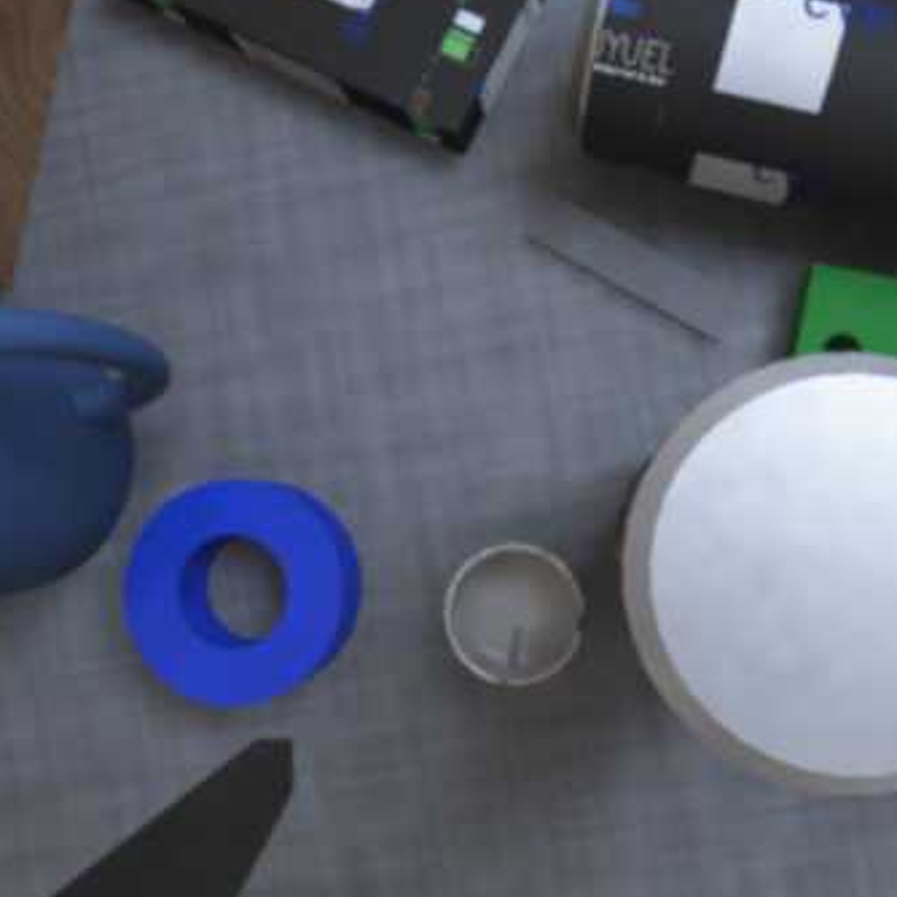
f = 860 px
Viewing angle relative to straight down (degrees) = 11
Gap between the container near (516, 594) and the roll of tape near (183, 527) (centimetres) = 2.9
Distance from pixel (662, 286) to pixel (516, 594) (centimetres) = 9.8
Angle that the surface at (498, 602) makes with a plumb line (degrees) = 90
